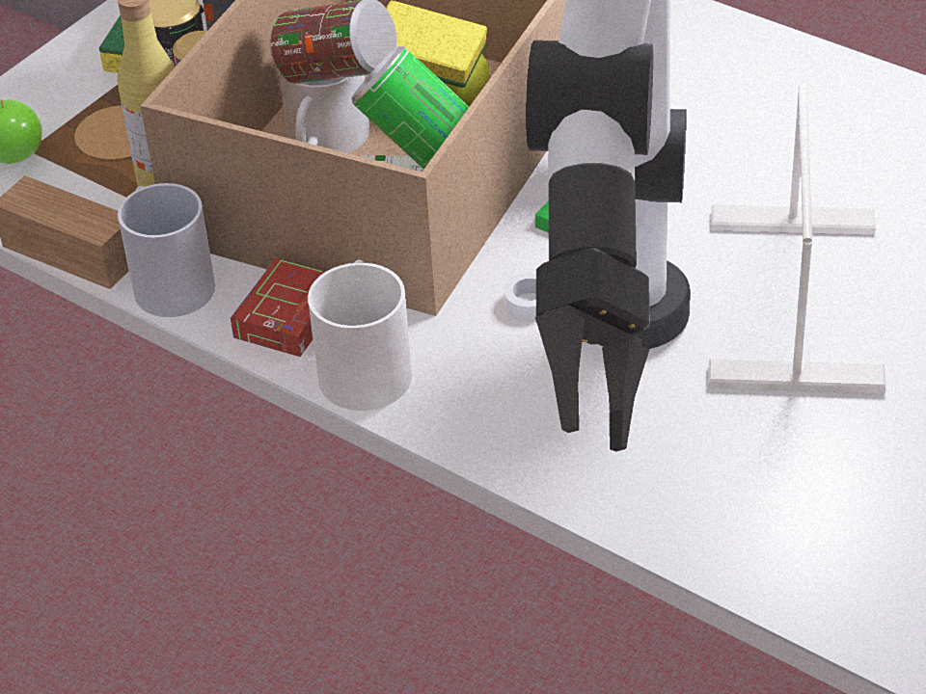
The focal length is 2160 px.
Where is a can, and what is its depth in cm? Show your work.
Location: (409, 105)
Endpoints: (373, 71), (446, 137)
Span in the image = sqrt((446 - 373)**2 + (137 - 71)**2) = 98 px
Actual span ~ 9.3 cm
Depth = focal length * actual span / span in the image = 2160 * 9.3 / 98 = 205.0 cm
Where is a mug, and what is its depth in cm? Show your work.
Location: (362, 351)
Endpoints: (352, 263), (370, 409)
Span in the image = sqrt((370 - 352)**2 + (409 - 263)**2) = 147 px
Actual span ~ 13.5 cm
Depth = focal length * actual span / span in the image = 2160 * 13.5 / 147 = 198.4 cm
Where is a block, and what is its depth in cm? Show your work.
Location: (63, 231)
Endpoints: (52, 265), (79, 197)
Span in the image = sqrt((79 - 52)**2 + (265 - 197)**2) = 73 px
Actual span ~ 7.3 cm
Depth = focal length * actual span / span in the image = 2160 * 7.3 / 73 = 216.0 cm
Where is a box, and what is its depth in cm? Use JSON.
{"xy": [278, 308], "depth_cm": 204.3}
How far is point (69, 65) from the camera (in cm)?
239.2
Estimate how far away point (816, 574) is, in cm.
181.2
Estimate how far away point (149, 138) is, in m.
2.073
